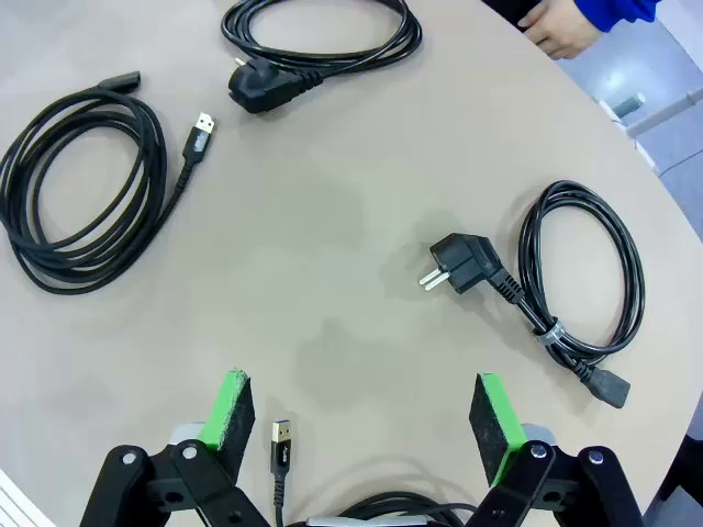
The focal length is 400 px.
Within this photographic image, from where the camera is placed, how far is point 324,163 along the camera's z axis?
0.261m

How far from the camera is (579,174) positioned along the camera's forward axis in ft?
0.979

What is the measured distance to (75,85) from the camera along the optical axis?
0.237m

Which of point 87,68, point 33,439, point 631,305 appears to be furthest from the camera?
point 631,305

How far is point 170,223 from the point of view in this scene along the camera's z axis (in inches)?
9.46

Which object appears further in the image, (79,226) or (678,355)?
(678,355)

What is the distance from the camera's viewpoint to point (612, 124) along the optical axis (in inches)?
12.41

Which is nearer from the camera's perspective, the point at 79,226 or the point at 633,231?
the point at 79,226

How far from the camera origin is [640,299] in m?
0.286

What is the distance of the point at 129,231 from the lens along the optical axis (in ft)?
0.745

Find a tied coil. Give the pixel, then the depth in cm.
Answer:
[472, 265], 23.9 cm

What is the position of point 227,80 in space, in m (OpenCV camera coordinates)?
(-0.091, -0.139, 0.257)

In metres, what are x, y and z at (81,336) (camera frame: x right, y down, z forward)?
(-0.182, 0.044, 0.222)

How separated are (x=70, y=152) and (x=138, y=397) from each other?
18.4cm

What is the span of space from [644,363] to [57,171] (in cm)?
51.7

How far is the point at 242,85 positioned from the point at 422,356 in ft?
0.700

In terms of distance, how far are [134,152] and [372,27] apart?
0.208m

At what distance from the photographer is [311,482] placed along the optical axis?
23.7 centimetres
